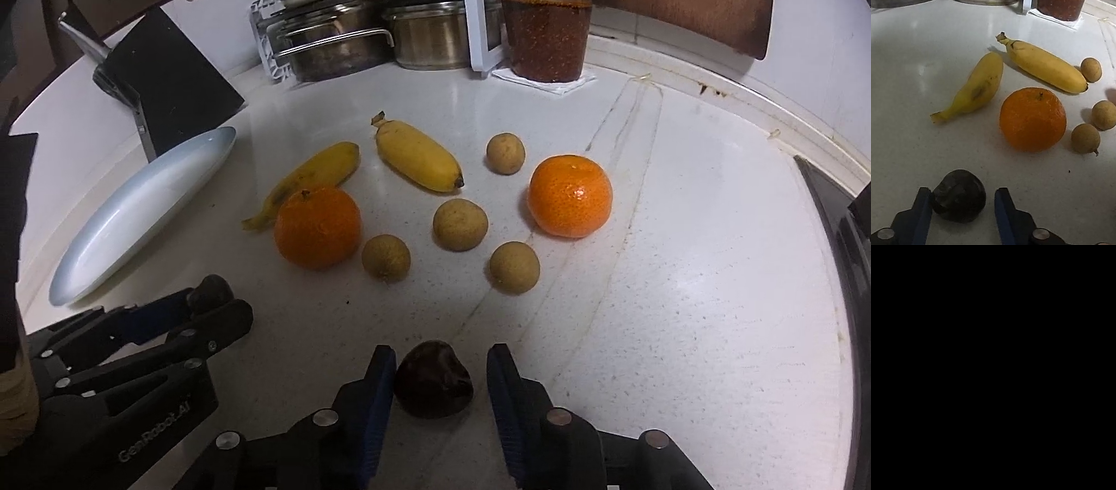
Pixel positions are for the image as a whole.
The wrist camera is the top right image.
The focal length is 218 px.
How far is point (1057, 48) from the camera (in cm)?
25.6
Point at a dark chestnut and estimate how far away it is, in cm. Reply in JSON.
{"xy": [959, 201], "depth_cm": 10.6}
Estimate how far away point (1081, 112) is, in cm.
17.8
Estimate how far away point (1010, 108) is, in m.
0.137
